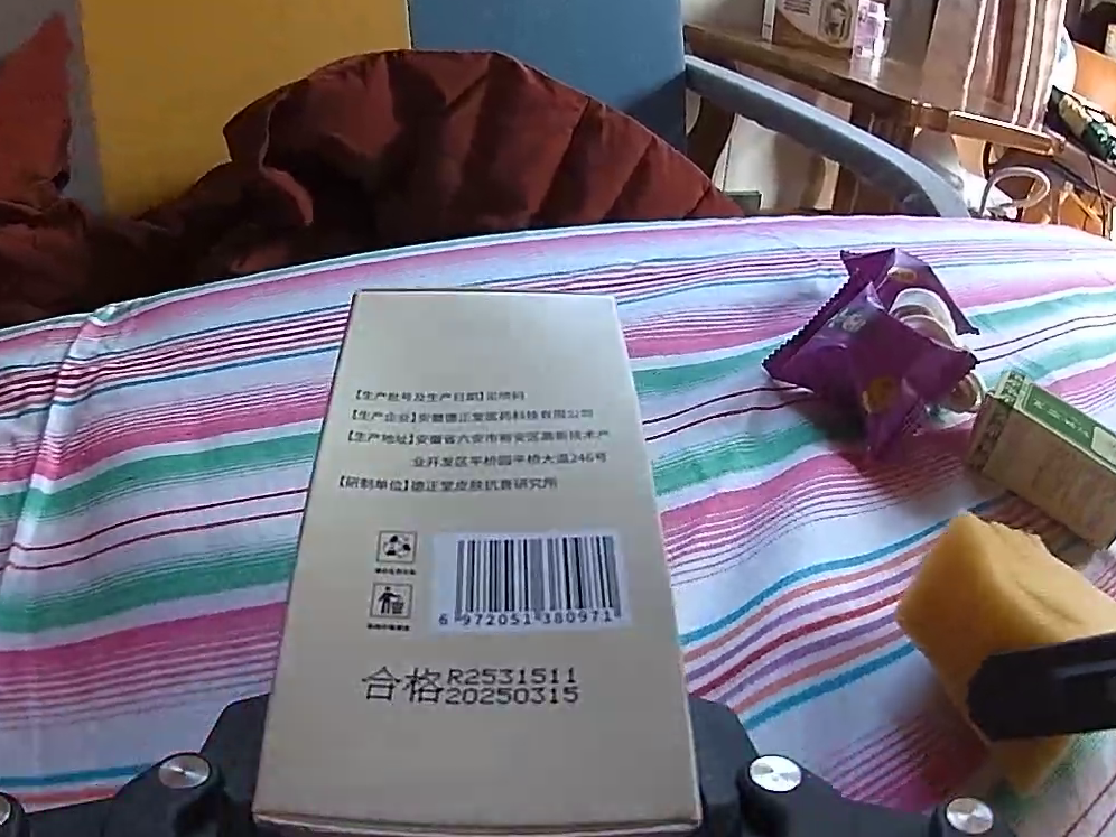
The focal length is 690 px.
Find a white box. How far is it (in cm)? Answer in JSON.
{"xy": [476, 713], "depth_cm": 7.6}
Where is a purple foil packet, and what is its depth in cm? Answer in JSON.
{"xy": [862, 359], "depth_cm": 20.6}
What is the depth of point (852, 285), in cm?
23.0
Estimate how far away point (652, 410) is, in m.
0.225
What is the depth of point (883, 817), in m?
0.071
